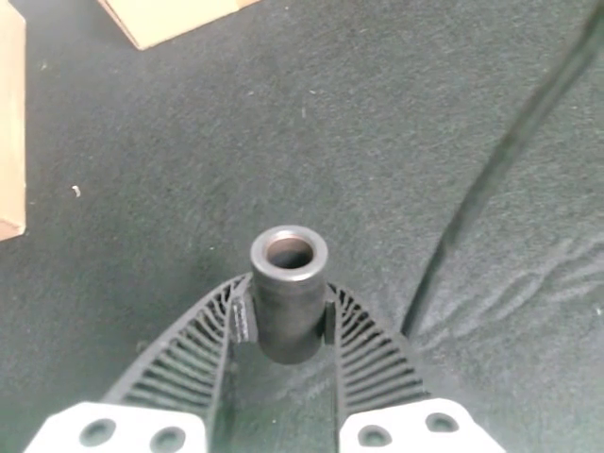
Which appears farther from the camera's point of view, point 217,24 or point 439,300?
point 217,24

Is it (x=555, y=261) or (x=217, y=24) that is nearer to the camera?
(x=555, y=261)

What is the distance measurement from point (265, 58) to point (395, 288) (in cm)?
13.1

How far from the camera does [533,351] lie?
15.3cm

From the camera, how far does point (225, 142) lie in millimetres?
206

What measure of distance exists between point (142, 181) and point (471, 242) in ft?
0.495

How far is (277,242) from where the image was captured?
0.375ft

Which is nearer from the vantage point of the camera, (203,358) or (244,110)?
(203,358)

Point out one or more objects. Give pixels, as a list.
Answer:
- sleeve (290, 274)

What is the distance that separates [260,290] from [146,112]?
147 mm

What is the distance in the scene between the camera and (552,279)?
0.159m

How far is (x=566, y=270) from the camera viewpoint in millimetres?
159

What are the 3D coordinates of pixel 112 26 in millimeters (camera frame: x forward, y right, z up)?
(244, -105, 110)

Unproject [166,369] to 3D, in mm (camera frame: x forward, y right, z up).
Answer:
(92, -28, -32)

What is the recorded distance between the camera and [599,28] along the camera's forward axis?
7.35 inches

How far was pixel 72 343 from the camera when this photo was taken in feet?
0.615

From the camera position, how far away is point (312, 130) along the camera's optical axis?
0.198m

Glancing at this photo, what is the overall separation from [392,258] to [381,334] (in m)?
0.076
